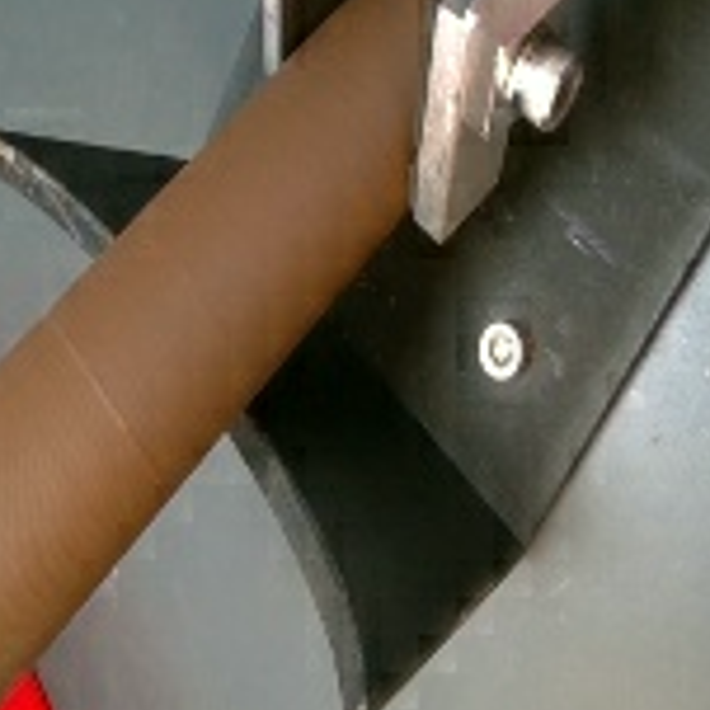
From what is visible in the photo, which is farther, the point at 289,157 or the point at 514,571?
the point at 514,571

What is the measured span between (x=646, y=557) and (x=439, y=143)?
0.277ft

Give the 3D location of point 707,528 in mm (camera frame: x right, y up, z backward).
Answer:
(72, -26, -154)

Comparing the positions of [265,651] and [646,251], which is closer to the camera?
[646,251]

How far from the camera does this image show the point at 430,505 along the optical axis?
156 millimetres

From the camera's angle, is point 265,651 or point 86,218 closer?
point 86,218

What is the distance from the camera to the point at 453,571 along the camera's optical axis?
0.145 meters

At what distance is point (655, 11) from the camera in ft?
0.464

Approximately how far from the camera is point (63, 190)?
155mm

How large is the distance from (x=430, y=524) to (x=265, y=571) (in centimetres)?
7.9

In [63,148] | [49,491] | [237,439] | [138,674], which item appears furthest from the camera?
[138,674]

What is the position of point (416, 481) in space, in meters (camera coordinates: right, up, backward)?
(0.013, -0.020, -0.159)

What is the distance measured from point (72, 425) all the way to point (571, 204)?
0.343 feet

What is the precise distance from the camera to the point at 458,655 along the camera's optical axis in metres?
0.185

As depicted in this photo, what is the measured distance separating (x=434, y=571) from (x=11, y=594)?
7.3 centimetres

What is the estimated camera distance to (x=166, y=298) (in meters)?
0.121

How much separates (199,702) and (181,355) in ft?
0.453

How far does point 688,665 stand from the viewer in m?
0.158

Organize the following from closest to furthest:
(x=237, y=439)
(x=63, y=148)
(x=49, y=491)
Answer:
(x=49, y=491)
(x=237, y=439)
(x=63, y=148)

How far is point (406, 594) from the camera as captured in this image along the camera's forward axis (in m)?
0.132

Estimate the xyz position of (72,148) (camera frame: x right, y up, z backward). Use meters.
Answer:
(-0.067, 0.037, -0.170)

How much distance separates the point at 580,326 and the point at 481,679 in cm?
7.0

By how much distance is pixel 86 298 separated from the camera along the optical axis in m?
0.121
